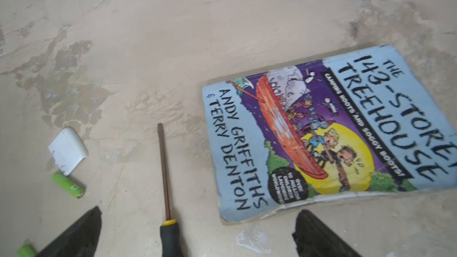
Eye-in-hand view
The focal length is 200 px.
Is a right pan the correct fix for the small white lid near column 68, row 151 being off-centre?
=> no
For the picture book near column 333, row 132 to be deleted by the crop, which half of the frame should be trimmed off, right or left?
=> right
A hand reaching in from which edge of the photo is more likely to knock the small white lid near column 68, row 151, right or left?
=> left
